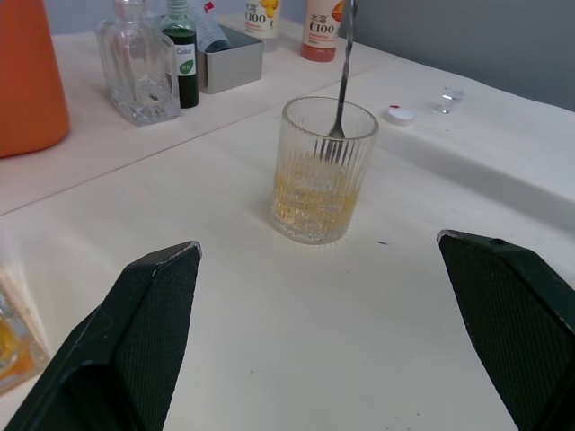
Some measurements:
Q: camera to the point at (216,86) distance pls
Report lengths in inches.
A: 18.7 in
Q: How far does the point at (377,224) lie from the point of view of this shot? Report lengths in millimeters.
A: 312 mm
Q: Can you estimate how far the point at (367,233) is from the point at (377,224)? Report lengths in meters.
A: 0.017 m
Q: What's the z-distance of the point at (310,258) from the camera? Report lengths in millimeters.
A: 274 mm
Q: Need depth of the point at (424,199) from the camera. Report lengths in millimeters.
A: 348 mm
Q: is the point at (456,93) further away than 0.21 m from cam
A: Yep
